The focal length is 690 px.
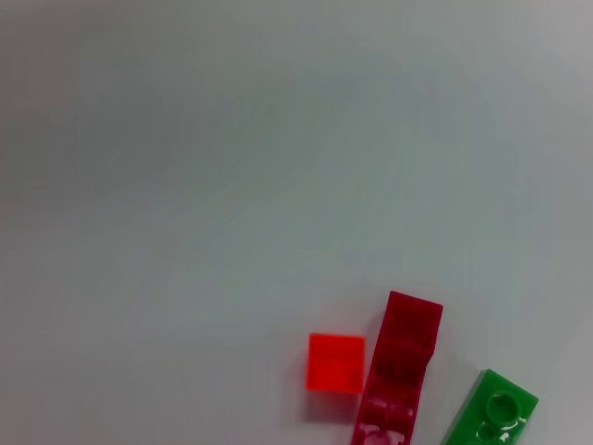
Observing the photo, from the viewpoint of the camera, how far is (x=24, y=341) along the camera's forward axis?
0.677 ft

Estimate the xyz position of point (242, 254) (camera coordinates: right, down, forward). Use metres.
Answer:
(-0.017, 0.010, 0.209)

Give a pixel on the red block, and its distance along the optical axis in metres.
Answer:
(397, 384), 0.192 metres

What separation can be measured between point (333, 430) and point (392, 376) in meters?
0.02

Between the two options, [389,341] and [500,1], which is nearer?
[389,341]

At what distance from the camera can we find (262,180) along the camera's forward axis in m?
0.21

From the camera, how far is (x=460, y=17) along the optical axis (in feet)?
0.73

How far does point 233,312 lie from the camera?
0.20 m

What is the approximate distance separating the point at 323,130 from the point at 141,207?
6.2 centimetres

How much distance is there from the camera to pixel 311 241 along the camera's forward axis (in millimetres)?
209

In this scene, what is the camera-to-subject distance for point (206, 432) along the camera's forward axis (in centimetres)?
19.8

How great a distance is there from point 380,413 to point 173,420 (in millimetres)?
60

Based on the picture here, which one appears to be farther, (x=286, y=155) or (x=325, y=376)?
(x=286, y=155)

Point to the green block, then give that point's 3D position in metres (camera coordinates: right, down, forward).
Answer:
(486, 433), at (0.051, 0.057, 0.186)

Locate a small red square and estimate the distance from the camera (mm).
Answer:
(337, 363), 191 mm

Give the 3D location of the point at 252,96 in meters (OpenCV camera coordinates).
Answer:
(-0.014, -0.040, 0.221)

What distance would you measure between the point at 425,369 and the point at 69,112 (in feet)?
0.45

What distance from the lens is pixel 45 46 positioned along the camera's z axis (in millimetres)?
230

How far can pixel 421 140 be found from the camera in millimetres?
215
